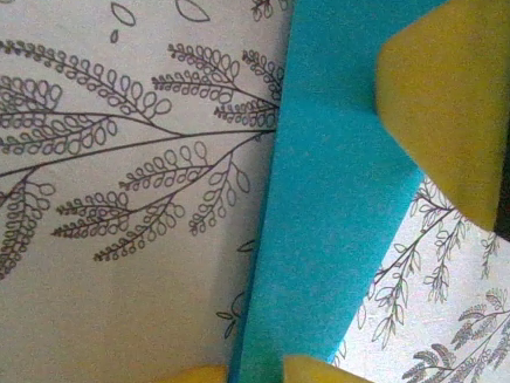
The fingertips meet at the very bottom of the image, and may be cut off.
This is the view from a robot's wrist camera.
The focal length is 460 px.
In this wrist-cam shot, is the cyan-blue paper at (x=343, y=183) on the left or the right side of the fingers? Answer in a sentence. Answer: To line up with the cyan-blue paper, the gripper must shift right.
Self-check: in my camera frame, up or down to aim at the cyan-blue paper? Answer in a sentence. Answer: As shown by the wrist cam, the gripper reaches the cyan-blue paper in aim by moving up.
What is the depth gap between the gripper fingertips and the cyan-blue paper, along the approach direction only? Answer in a sentence. Answer: The approach-axis offset between the TCP and the cyan-blue paper is 26 millimetres.
